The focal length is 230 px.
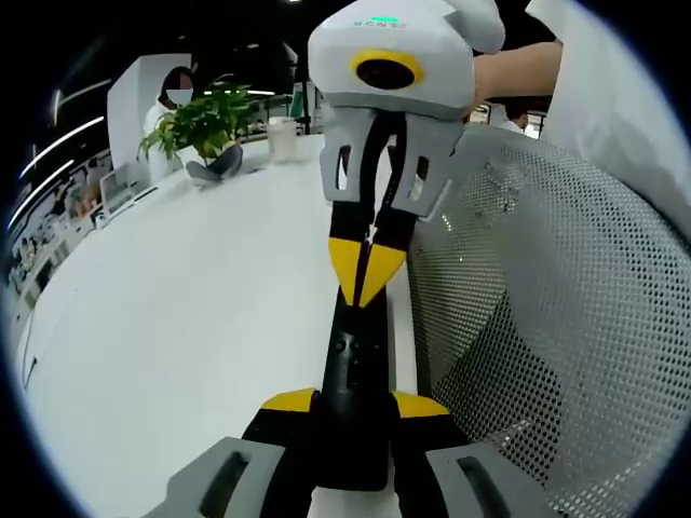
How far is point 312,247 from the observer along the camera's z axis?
0.247m

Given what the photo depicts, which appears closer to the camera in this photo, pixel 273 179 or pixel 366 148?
pixel 366 148

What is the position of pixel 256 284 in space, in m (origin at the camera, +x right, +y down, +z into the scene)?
(-0.095, 0.008, 0.202)

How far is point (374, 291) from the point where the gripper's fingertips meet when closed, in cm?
4.9

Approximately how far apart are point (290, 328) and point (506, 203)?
209mm

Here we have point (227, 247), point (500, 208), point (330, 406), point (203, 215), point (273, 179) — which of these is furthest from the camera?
point (273, 179)

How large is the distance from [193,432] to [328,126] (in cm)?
21.3

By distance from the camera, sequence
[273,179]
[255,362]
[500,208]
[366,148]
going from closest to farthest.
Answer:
[366,148], [255,362], [500,208], [273,179]

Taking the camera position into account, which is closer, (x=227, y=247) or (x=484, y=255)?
(x=484, y=255)

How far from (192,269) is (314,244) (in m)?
0.152

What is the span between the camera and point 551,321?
111mm

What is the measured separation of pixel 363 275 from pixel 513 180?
0.161 m

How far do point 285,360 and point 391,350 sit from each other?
0.073 meters

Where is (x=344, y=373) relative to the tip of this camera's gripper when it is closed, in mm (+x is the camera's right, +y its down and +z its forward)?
(-5, 8, 3)

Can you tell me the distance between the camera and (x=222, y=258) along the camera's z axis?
0.233 metres

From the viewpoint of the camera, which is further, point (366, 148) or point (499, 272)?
point (499, 272)

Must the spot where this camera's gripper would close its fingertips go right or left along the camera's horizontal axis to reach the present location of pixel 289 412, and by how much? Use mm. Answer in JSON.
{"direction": "left", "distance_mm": 26}

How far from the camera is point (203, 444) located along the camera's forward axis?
89mm

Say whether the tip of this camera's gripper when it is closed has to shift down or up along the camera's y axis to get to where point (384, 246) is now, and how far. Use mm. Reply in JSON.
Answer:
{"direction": "up", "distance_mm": 68}

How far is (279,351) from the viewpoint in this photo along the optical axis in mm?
150

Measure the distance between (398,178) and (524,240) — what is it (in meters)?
0.113

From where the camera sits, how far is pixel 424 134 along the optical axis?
10.7cm

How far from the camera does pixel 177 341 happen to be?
0.145 metres

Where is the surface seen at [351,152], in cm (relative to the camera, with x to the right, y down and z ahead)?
(-0.3, -7.2, 12.0)

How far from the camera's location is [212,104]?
1.250 feet

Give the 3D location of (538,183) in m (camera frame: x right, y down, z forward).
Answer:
(0.151, -0.077, 0.135)

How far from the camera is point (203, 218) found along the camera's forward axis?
0.321 metres
